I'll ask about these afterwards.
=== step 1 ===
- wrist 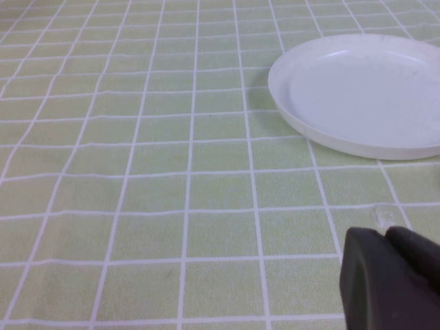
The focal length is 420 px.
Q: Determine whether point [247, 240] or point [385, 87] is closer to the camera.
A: point [247, 240]
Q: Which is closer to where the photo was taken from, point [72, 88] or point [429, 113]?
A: point [429, 113]
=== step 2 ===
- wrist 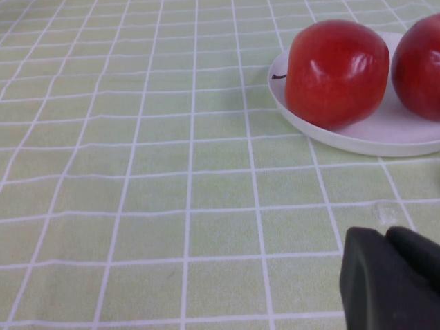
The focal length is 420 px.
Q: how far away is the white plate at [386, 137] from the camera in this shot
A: 336 mm
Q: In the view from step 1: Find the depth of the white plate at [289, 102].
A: 377 mm
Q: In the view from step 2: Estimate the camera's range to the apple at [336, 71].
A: 292 mm
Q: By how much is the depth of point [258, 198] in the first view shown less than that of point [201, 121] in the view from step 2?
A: 72 mm
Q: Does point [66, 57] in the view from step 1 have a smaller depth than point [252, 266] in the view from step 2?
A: nope
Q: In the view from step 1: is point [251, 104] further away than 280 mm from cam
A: yep
